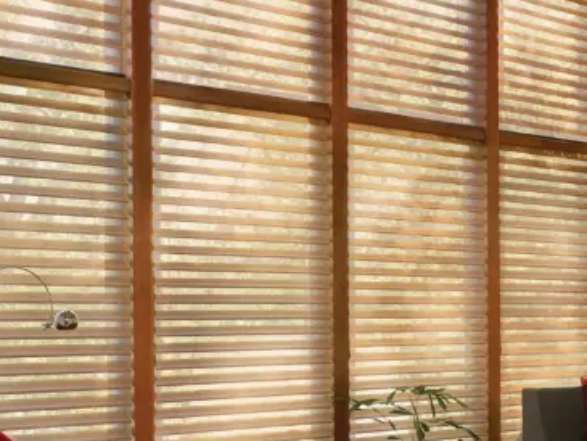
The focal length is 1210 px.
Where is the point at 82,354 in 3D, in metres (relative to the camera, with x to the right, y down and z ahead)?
(-1.11, 0.71, 6.40)

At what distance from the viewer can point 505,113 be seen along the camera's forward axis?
880 cm

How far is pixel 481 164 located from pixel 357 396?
2.02m

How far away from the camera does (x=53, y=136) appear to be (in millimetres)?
6413

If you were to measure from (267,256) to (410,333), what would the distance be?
1306 mm

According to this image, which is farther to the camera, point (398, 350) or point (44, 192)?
point (398, 350)

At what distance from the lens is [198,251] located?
6.90 meters

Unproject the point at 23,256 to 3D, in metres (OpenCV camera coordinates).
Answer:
(-1.38, 0.19, 6.22)

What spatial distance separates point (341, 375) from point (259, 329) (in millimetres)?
678

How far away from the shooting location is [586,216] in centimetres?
927

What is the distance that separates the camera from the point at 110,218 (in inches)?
259

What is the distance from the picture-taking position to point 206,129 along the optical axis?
7037mm

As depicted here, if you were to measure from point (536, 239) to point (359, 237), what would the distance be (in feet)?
5.86

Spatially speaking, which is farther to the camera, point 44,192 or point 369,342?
point 369,342

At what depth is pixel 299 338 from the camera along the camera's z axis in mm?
7331

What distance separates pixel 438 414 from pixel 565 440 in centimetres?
105

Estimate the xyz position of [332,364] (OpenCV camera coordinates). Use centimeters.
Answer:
(24, 90, 747)

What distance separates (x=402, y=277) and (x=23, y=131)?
2.81 meters

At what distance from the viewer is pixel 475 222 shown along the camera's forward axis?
8.48m

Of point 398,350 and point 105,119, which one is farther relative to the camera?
point 398,350

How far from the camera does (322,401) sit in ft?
24.4
